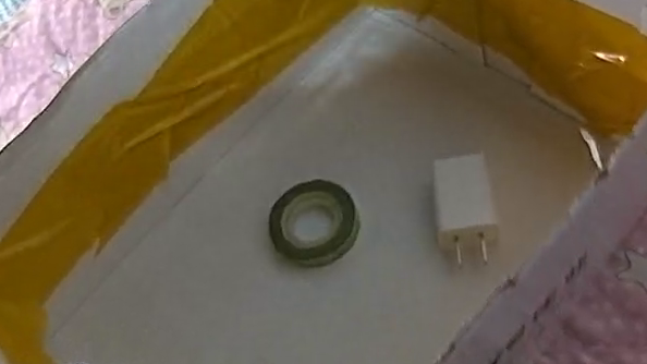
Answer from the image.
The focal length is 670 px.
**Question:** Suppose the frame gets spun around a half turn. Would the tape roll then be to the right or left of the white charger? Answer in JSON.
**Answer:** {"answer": "right"}

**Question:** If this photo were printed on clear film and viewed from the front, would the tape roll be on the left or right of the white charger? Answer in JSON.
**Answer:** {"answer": "left"}

